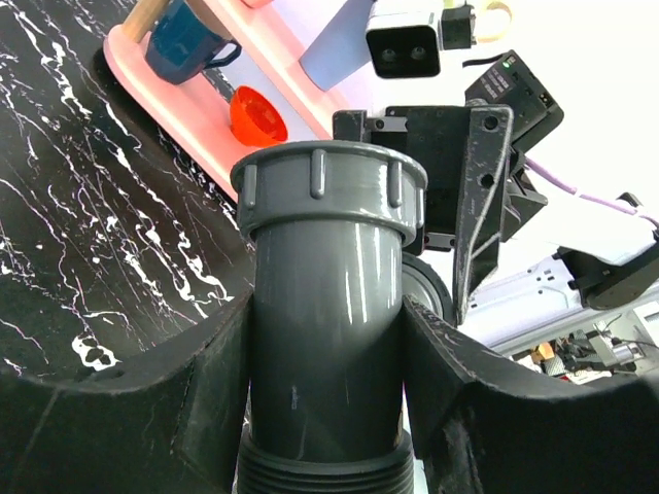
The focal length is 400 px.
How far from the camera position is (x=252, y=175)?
12.3 cm

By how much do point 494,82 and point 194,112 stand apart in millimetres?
466

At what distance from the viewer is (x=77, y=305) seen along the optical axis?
1.178 feet

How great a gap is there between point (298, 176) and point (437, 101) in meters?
0.735

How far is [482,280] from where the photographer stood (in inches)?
9.90

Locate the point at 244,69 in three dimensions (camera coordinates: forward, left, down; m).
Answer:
(0.845, 0.183, -0.384)

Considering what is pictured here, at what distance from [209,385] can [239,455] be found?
0.130ft

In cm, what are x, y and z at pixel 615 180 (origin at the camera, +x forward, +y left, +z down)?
(77.6, -55.6, -13.7)

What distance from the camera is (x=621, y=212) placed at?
1.403 ft

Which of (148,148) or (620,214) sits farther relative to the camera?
(148,148)

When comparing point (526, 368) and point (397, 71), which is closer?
point (526, 368)

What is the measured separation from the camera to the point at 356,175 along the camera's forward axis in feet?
0.386

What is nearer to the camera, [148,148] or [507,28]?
[507,28]

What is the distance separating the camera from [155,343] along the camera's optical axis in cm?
40.1

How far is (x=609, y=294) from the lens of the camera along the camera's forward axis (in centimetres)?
47.8

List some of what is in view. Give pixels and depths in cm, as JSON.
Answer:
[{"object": "grey barrel", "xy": [324, 288], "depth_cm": 11.3}]

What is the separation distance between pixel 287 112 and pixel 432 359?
845mm

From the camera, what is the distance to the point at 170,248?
18.81 inches
